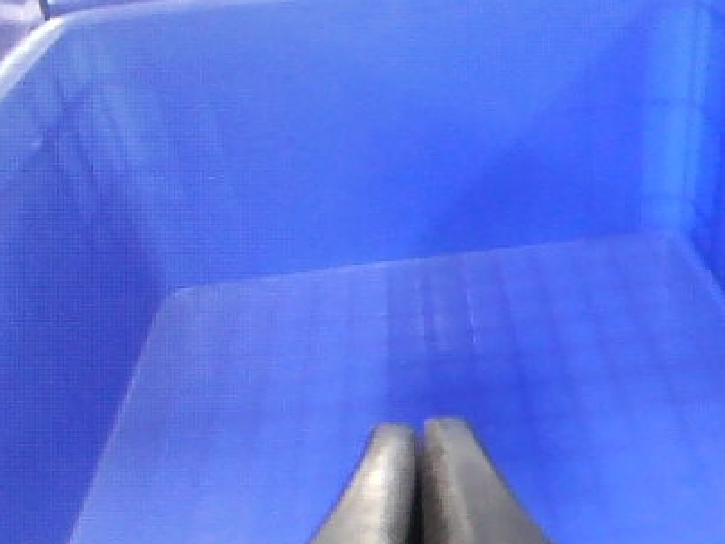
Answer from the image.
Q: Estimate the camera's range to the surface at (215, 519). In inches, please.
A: 14.3 in
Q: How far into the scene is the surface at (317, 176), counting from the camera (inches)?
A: 18.5 in
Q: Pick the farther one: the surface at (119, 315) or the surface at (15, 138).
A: the surface at (119, 315)
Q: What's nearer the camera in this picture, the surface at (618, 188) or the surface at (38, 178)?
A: the surface at (38, 178)
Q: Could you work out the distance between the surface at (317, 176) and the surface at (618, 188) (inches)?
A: 6.3 in
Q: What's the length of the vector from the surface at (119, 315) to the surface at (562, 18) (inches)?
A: 10.2 in
